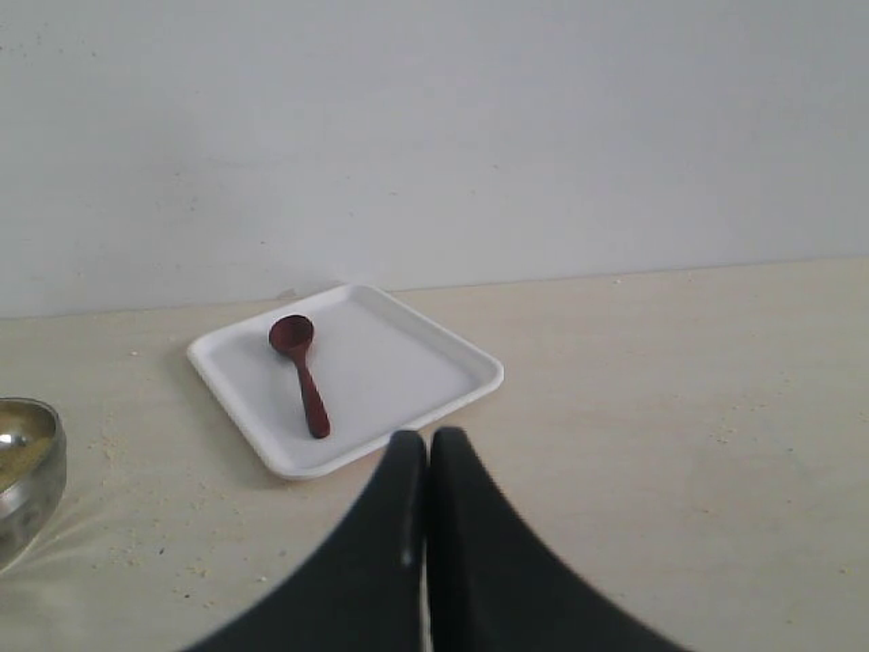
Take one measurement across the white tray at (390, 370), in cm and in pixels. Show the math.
Actual span ≈ 19.4 cm
Opposite edges: (233, 420), (433, 322)
Span in pixels = √((433 - 233)² + (420 - 322)²) = 223 px
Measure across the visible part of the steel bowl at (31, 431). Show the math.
Actual span ≈ 9.1 cm
Opposite edges: (33, 400), (33, 538)
Span in pixels = 538 - 400 = 138 px
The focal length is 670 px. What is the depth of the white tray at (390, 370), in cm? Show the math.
Distance from the camera = focal length × actual span / span in pixels = 670 × 19.4 / 223 = 58.3 cm
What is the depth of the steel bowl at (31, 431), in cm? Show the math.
Distance from the camera = focal length × actual span / span in pixels = 670 × 9.1 / 138 = 44.2 cm
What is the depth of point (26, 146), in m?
0.65
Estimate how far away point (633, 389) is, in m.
0.50
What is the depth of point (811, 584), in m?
0.34
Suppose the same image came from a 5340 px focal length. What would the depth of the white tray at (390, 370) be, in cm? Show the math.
Distance from the camera = focal length × actual span / span in pixels = 5340 × 19.4 / 223 = 464.6 cm
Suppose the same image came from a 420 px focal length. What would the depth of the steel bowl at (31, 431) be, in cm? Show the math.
Distance from the camera = focal length × actual span / span in pixels = 420 × 9.1 / 138 = 27.7 cm
